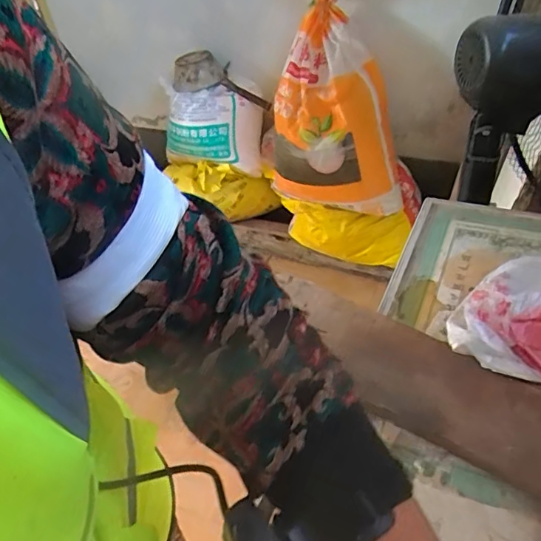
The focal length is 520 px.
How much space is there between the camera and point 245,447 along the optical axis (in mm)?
288

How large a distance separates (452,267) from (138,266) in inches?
16.99

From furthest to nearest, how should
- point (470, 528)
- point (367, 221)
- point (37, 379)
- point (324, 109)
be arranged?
1. point (367, 221)
2. point (324, 109)
3. point (470, 528)
4. point (37, 379)

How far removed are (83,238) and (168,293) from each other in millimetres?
54

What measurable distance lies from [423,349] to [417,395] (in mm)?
49

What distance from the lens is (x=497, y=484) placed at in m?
0.393

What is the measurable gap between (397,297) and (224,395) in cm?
31.1

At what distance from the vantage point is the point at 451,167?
1.628m

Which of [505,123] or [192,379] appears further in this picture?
[505,123]

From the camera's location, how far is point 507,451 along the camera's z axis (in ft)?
1.279

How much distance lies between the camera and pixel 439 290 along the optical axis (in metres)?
0.558

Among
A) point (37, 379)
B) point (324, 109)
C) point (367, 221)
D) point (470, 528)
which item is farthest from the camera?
point (367, 221)

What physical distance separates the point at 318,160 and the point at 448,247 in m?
0.879

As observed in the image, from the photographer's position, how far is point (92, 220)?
0.696 ft

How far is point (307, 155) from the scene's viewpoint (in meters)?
1.446

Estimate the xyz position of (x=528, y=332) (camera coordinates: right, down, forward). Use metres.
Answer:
(0.230, 0.056, 0.457)

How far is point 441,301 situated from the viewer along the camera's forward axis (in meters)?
0.549

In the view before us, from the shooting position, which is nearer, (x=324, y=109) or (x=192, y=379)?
(x=192, y=379)

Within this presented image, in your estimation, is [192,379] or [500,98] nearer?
[192,379]

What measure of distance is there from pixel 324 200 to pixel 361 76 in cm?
36.9

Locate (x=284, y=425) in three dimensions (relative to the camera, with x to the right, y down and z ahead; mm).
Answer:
(7, 81, 278)

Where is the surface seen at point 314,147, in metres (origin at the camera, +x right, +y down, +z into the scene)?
(0.122, -0.343, 1.421)

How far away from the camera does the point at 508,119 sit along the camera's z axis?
648mm
